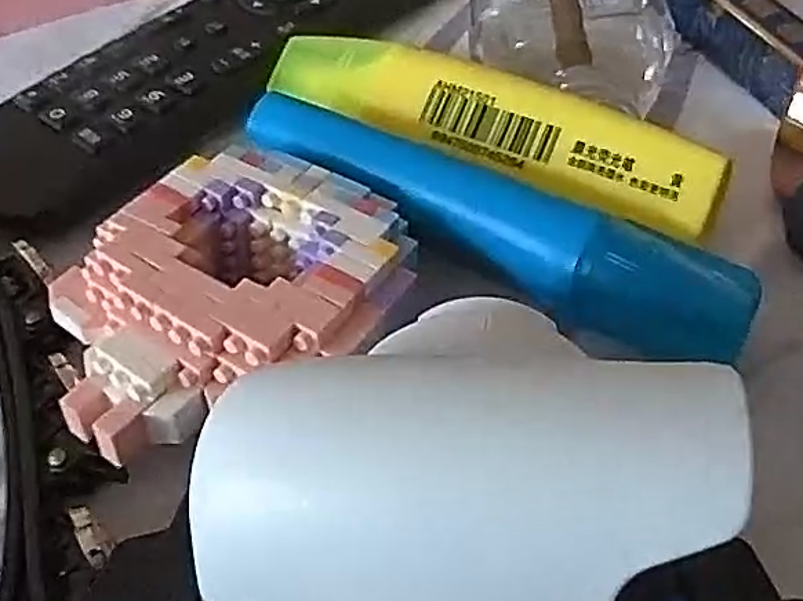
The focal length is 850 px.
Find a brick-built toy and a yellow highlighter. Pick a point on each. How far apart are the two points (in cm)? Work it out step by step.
Brick-built toy: at (247, 261), depth ≈ 13.8 cm
Yellow highlighter: at (577, 149), depth ≈ 15.5 cm
Difference in the image plane ≈ 6.1 cm
Depth difference = 15.5 − 13.8 = 1.7 cm
Total distance = √(difference in the image plane² + depth difference²) = √(6.1² + 1.7²) = 6.3 cm
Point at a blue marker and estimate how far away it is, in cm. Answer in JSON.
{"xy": [616, 279], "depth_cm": 13.3}
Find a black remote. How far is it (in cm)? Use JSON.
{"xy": [116, 117], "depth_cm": 16.9}
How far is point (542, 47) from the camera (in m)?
0.192
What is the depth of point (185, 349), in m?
0.120
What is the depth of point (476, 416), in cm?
8.5
